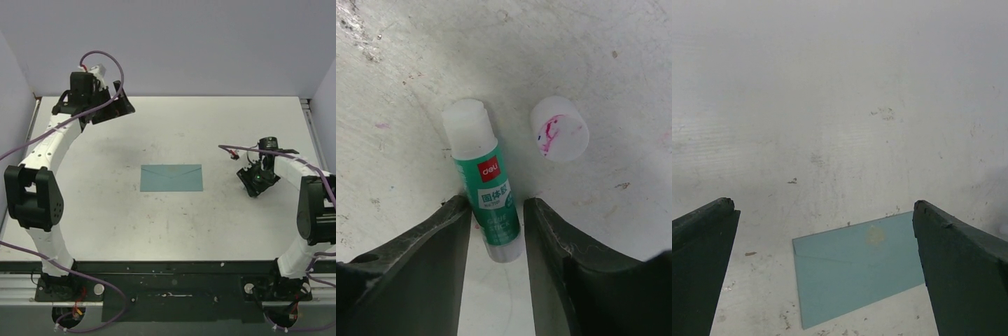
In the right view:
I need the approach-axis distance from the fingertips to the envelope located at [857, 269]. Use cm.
6.9
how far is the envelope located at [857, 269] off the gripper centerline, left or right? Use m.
right: 0.035
